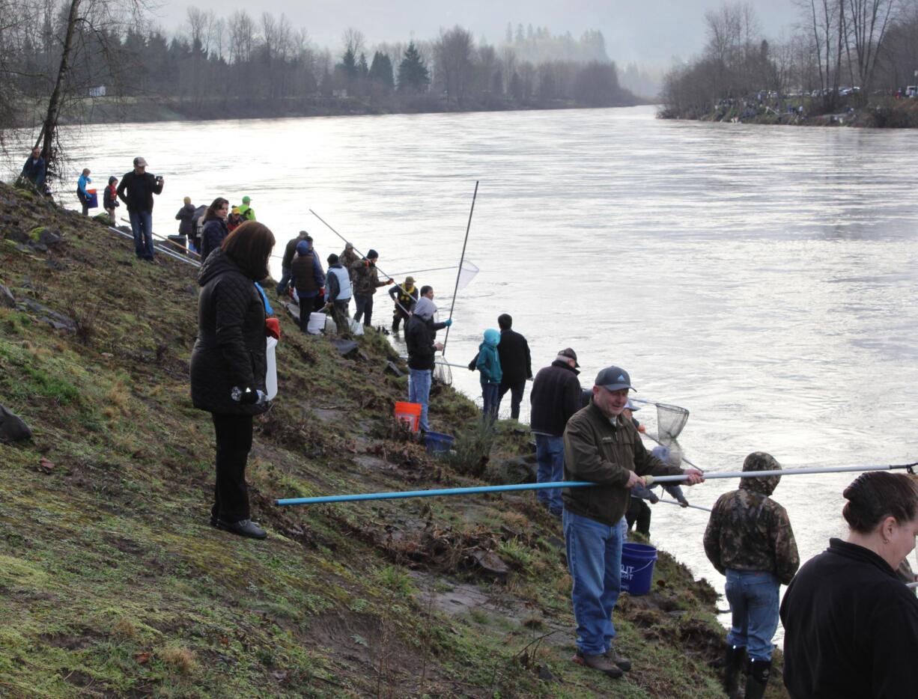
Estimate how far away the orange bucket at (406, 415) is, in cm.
1187.5
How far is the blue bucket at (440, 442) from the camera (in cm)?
1132.0
